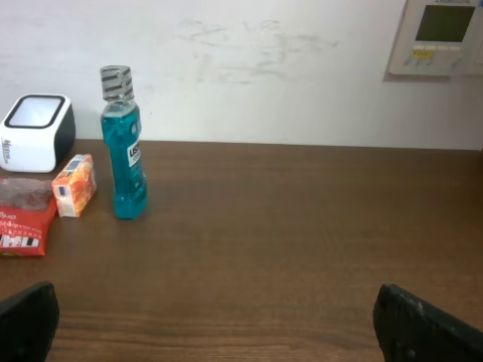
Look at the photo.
tool tip to the red plastic snack pouch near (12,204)	356mm
